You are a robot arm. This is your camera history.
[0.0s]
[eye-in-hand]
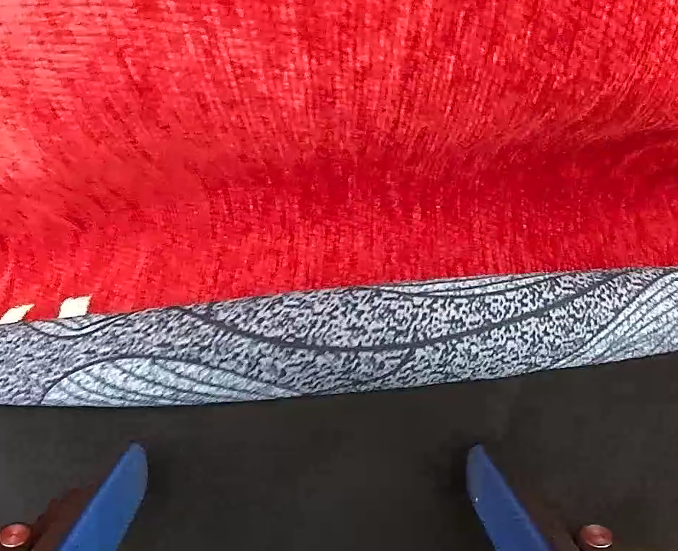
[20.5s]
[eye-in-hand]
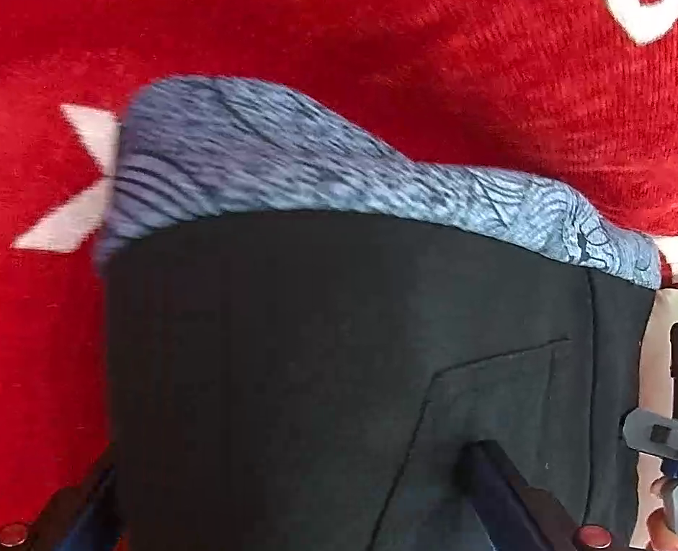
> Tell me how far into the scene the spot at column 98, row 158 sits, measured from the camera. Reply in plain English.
About 10.1 cm from the camera.
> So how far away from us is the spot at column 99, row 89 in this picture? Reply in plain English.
It's roughly 10.1 cm from the lens.
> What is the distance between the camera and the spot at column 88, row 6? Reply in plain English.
The spot at column 88, row 6 sits about 8.2 cm away.
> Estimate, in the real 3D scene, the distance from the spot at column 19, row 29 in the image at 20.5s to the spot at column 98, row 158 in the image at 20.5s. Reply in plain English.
About 4.6 cm apart.
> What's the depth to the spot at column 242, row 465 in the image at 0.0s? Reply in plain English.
The depth is 12.2 cm.
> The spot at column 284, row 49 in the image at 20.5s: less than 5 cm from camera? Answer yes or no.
no
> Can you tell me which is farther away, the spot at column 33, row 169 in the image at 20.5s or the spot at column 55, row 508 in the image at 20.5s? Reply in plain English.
My answer is the spot at column 33, row 169 in the image at 20.5s.
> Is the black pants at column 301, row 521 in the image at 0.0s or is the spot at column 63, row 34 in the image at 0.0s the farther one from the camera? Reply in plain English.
My answer is the black pants at column 301, row 521 in the image at 0.0s.
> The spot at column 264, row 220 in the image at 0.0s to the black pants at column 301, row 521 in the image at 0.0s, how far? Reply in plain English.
Best guess: 11.0 cm.
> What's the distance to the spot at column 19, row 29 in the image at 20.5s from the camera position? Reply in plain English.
It's roughly 8.2 cm from the lens.
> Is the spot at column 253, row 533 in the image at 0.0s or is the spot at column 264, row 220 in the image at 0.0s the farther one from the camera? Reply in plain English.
It's the spot at column 264, row 220 in the image at 0.0s.
